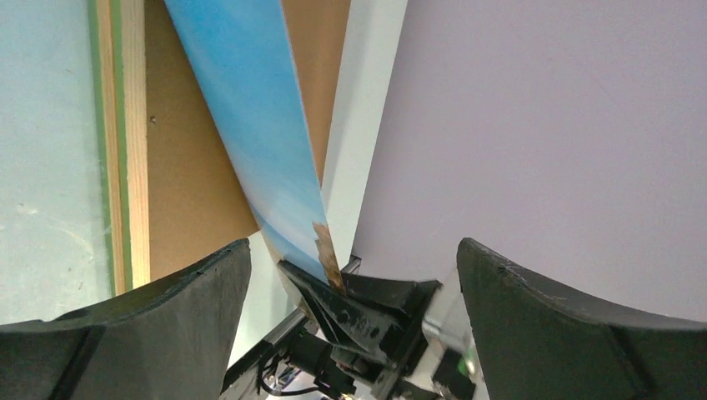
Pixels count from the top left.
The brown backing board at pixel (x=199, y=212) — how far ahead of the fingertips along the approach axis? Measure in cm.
12.8 cm from the fingertips.

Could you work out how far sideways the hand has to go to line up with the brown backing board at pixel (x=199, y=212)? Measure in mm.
It's 146 mm to the left.

